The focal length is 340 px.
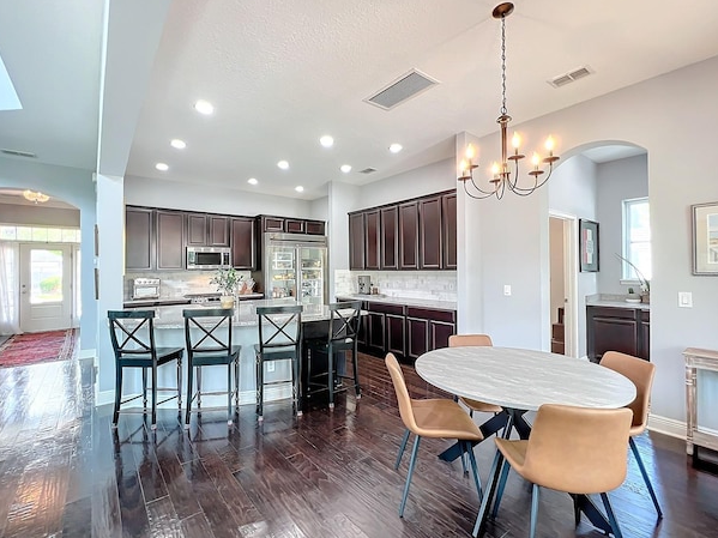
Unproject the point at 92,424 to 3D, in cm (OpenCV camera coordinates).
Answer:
(-244, 143, 303)

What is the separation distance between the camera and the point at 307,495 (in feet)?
6.84

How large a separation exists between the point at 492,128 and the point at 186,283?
563 centimetres

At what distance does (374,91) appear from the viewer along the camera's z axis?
10.3 feet

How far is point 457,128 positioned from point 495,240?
139 cm

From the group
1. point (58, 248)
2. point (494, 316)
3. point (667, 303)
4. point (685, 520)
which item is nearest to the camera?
point (685, 520)

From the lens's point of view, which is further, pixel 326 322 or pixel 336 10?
pixel 326 322

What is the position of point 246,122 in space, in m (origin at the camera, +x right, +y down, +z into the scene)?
(-1.25, -1.61, 3.72)

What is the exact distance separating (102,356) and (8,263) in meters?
6.18

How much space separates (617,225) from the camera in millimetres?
5247

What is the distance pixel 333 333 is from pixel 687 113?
367 cm

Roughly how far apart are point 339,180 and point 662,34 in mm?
4591

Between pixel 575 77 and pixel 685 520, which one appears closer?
pixel 685 520

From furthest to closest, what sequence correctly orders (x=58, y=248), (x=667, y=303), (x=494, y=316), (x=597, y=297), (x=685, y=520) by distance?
(x=58, y=248) > (x=597, y=297) > (x=494, y=316) > (x=667, y=303) > (x=685, y=520)

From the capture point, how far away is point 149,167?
5245mm

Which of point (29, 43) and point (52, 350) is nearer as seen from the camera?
point (29, 43)

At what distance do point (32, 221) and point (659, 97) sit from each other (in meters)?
10.9

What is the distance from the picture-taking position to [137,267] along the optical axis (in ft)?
18.3

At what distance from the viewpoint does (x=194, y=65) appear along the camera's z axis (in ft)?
8.65

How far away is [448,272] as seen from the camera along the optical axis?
5.34 metres

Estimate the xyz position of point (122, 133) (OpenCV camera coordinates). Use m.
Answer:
(-1.99, -1.14, 2.80)

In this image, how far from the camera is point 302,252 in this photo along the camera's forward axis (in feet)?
21.8

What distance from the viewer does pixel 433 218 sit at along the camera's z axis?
502 cm
